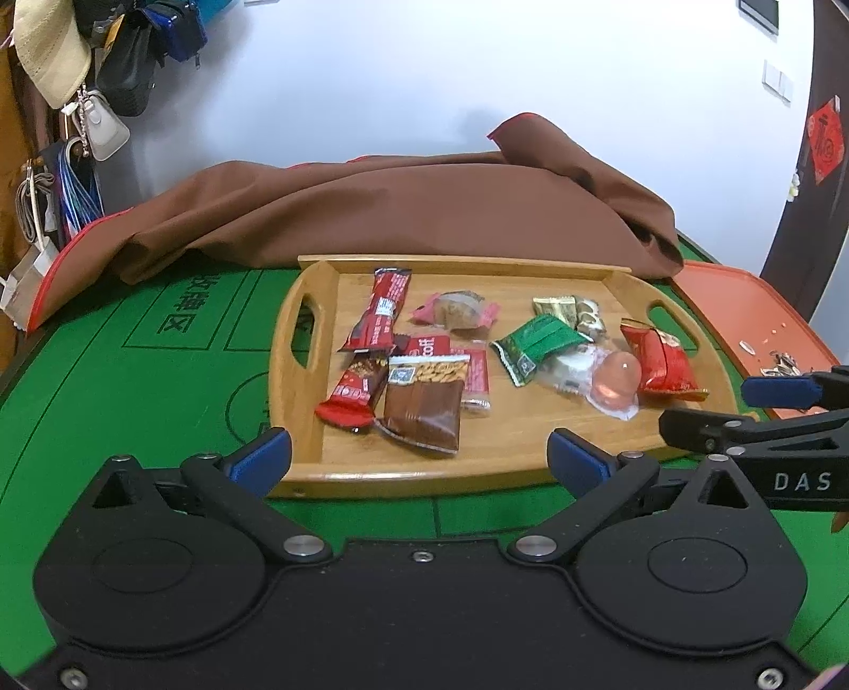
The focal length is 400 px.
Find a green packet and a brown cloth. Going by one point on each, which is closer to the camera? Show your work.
Green packet: pixel (544, 334), depth: about 28.5 cm
Brown cloth: pixel (537, 197), depth: about 49.5 cm
Depths: 28.5 < 49.5
Answer: green packet
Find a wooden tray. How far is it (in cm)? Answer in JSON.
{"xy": [502, 446], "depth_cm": 23.6}
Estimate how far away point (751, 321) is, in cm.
40.7
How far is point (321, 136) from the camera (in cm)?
81.2
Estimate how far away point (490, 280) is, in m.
0.40
